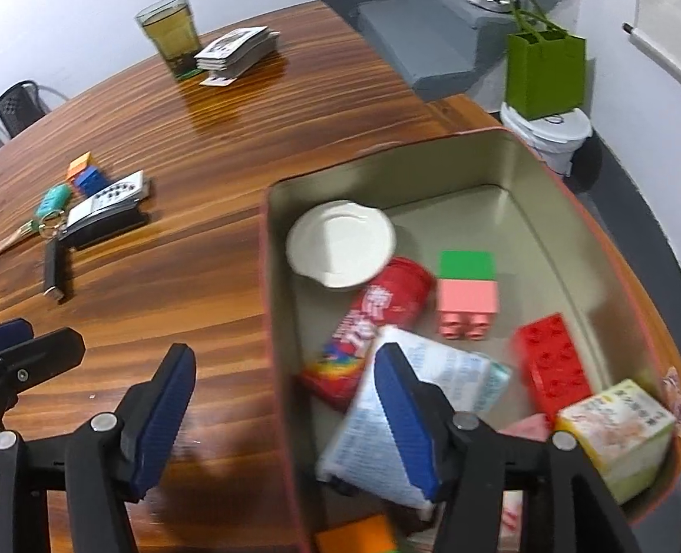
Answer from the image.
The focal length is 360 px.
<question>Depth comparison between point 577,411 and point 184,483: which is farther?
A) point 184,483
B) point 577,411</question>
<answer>A</answer>
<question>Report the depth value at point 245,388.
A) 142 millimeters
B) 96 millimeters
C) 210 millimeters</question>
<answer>C</answer>
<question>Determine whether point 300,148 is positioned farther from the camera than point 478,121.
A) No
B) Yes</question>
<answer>A</answer>
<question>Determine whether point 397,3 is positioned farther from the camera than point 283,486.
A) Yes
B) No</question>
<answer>A</answer>
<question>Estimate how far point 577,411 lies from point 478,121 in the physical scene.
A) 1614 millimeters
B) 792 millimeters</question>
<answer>B</answer>
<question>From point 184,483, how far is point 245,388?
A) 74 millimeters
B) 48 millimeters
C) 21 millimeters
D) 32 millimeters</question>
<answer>A</answer>
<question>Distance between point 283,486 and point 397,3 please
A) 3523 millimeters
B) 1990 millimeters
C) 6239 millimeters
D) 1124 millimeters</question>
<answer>B</answer>
